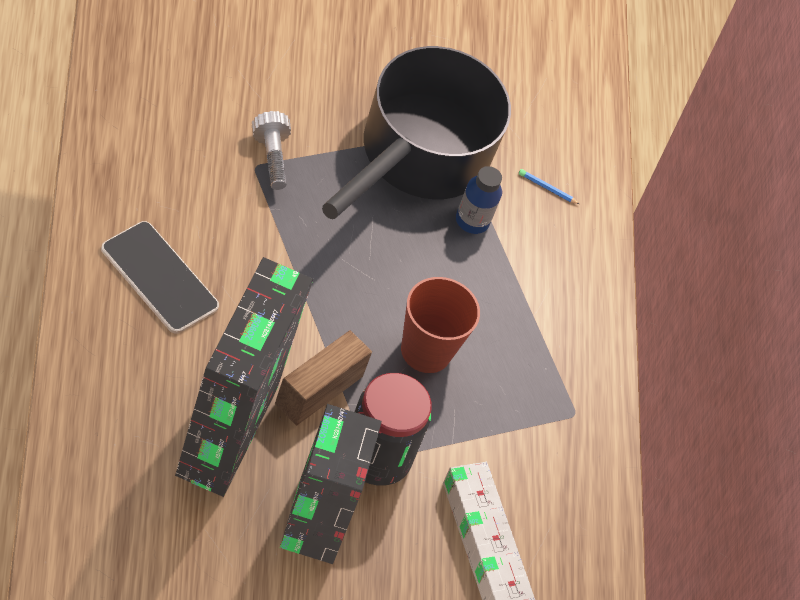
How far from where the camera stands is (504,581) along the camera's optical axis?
3.09m

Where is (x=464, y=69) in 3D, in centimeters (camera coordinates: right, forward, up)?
(8.1, 345.2, 29.0)

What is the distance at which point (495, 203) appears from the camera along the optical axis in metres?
3.35

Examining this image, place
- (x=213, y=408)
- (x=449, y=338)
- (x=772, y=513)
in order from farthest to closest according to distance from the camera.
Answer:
(x=772, y=513) > (x=449, y=338) > (x=213, y=408)

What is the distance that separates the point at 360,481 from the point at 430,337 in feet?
0.92

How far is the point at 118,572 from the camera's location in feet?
9.97

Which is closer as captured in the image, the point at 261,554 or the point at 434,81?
the point at 261,554

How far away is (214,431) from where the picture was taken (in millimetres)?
3021

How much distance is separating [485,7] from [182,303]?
0.65 m

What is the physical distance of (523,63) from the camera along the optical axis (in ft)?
11.71

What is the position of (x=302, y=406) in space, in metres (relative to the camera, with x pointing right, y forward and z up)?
(-0.112, 3.157, -0.122)

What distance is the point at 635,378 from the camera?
3330mm

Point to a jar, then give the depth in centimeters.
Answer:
[397,426], 307.2 centimeters

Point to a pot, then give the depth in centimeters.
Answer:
(429, 126), 347.4 centimeters

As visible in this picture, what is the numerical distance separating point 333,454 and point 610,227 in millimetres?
634

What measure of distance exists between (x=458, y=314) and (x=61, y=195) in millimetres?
499

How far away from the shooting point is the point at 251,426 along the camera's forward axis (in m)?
3.07

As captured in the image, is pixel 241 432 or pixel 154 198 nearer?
pixel 241 432

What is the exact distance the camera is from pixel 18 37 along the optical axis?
440.2cm
